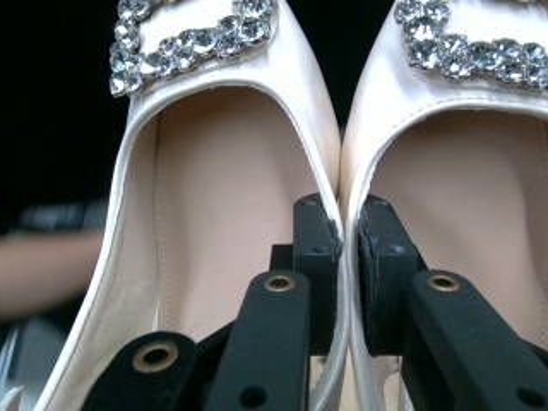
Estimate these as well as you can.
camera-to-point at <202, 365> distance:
6.2 cm
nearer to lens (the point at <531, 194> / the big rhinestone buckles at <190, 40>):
The big rhinestone buckles at <190, 40>
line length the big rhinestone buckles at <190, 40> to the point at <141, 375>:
10.4 cm
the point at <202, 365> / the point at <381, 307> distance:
3.8 cm
